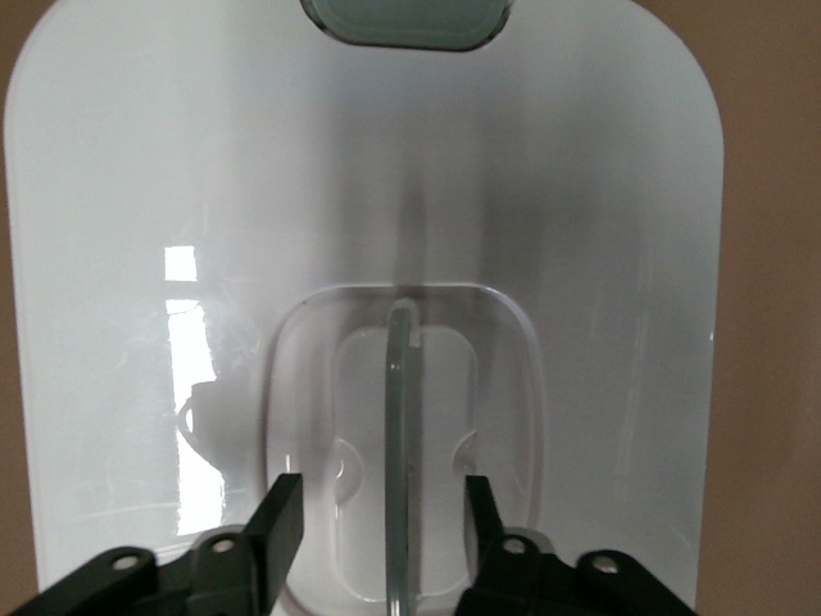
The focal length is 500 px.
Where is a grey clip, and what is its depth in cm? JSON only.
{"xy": [404, 19], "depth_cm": 15.3}
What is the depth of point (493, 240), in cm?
16.8
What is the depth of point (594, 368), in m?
0.180
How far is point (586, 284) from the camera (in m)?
0.175
